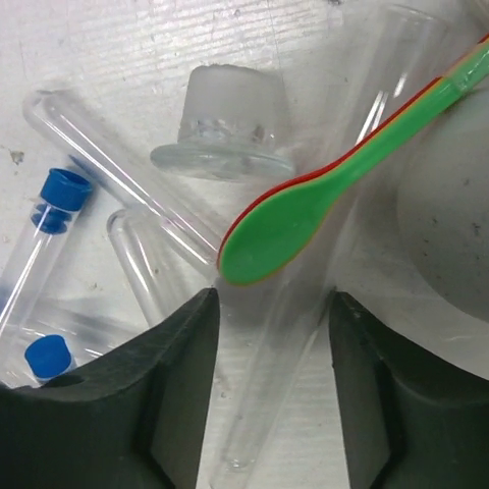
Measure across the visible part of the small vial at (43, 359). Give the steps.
Physical span ≈ 1.3 cm
Opposite edges: (30, 366), (67, 347)
Span in the image = √((67 − 30)² + (366 − 347)²) = 42 px
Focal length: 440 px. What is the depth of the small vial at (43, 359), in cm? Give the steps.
Depth = focal length × physical span / span in the image = 440 × 1.3 / 42 = 13.6 cm
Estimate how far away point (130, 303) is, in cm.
15.9
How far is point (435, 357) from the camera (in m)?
0.089
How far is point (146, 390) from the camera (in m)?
0.071
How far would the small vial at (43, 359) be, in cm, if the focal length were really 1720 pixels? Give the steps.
Depth = focal length × physical span / span in the image = 1720 × 1.3 / 42 = 53.2 cm
